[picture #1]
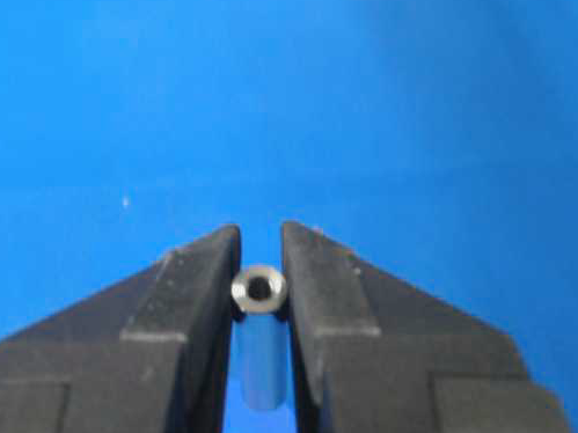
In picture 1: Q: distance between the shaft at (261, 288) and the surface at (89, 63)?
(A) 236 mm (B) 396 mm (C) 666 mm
(A)
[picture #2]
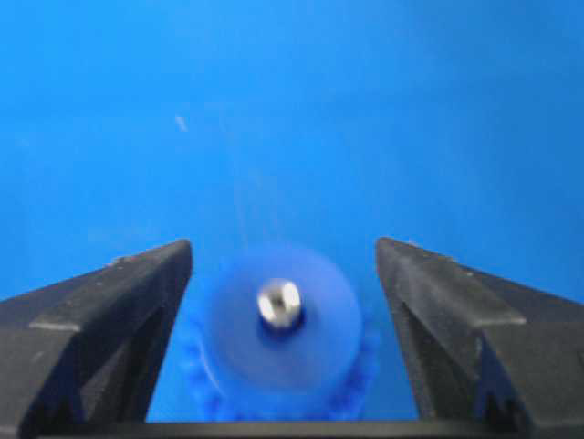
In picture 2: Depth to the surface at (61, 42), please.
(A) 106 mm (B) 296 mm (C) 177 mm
(B)
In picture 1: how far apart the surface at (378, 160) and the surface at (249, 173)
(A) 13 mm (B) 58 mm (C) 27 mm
(B)
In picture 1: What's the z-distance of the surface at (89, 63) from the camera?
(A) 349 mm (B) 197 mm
(A)
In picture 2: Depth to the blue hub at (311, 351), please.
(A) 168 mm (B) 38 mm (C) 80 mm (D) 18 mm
(A)
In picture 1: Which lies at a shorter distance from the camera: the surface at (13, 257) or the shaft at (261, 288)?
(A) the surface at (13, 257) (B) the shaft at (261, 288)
(B)
